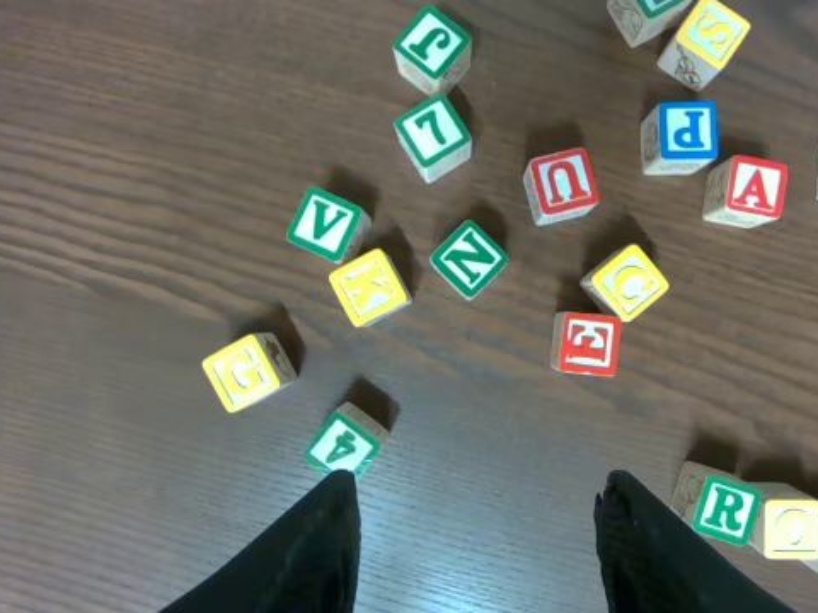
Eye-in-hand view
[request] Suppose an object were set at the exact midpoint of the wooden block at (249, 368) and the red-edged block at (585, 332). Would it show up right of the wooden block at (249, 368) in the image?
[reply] yes
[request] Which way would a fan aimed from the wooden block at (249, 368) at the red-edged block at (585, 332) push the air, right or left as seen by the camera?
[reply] right
